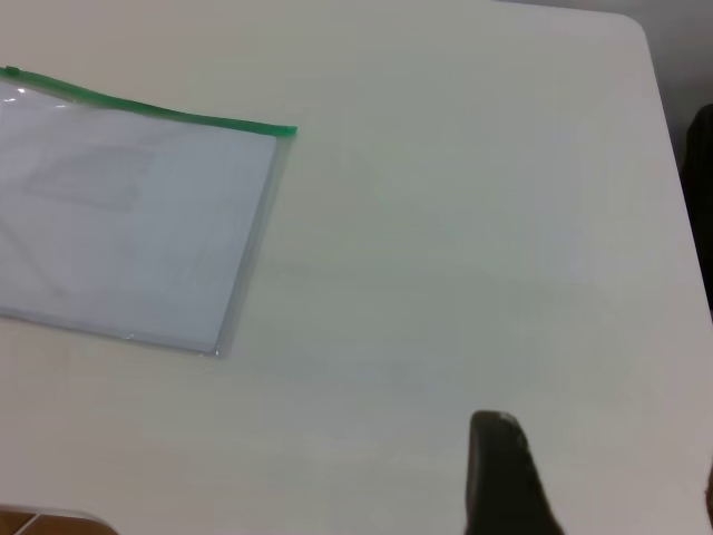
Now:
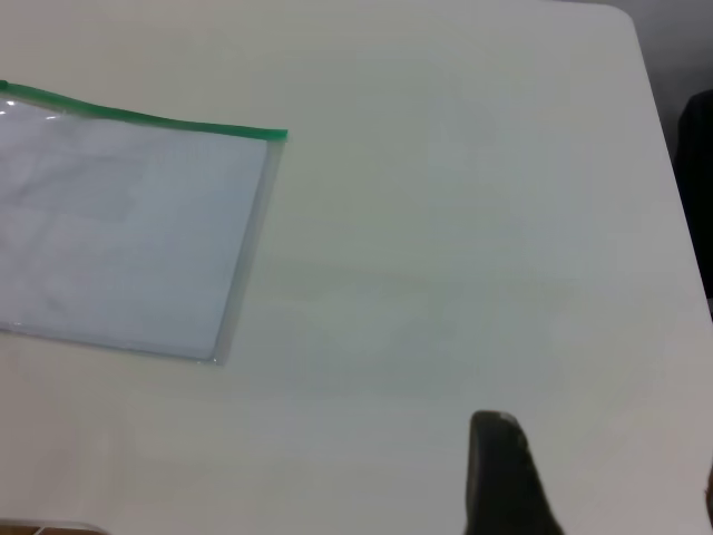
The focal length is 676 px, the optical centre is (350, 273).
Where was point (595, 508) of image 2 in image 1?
[593, 514]
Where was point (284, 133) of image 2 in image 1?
[293, 129]
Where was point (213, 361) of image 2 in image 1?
[215, 354]
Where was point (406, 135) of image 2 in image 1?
[414, 135]
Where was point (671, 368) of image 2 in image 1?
[673, 376]
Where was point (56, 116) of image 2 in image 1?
[65, 105]
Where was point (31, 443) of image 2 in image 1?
[31, 430]
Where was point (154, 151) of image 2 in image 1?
[162, 142]
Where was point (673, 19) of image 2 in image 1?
[684, 29]
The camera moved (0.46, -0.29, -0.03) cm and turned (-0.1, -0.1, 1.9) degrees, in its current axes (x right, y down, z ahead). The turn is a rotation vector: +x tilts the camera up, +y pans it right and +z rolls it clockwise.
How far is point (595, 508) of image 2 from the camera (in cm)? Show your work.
Match in image 1: (593, 514)
Lens distortion: small
Corrected for the turn = (593, 514) rotated by (0.1, 0.1, -1.9) degrees = (602, 505)
Shift in x = 602 − 595 = 7 px, too small to triangulate
Estimated depth ≈ 44.9 cm
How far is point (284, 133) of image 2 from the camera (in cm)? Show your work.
Match in image 1: (293, 129)
Lens distortion: small
Corrected for the turn = (293, 129) rotated by (0.1, 0.1, -1.9) degrees = (289, 130)
Shift in x = 289 − 284 = 5 px, too small to triangulate
Estimated depth ≈ 60.9 cm
